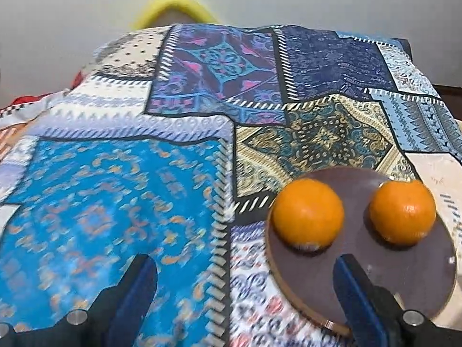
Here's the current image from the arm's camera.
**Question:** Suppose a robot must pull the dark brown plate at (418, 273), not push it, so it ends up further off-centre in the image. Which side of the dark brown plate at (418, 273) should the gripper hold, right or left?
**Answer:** Right

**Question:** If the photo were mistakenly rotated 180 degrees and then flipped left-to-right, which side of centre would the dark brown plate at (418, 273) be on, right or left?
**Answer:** Right

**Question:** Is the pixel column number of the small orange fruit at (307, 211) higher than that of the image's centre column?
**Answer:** Yes

